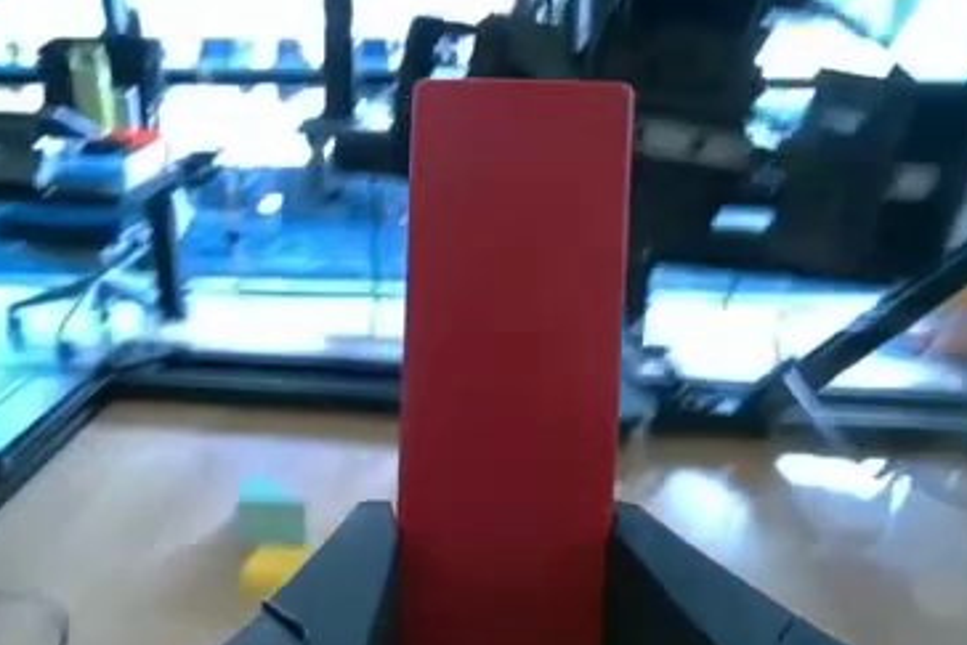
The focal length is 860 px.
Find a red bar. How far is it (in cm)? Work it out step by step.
Position in the image: (516, 399)
Opposite edges: (402, 407), (617, 416)
Size in pixels = sqrt((617 - 402)^2 + (416 - 407)^2) = 215 px
Real size: about 2.3 cm
Depth = focal length * real size / size in pixels = 860 * 2.3 / 215 = 9.2 cm
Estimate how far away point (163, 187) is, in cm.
212.6
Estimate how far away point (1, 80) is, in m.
3.27
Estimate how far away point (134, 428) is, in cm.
66.9
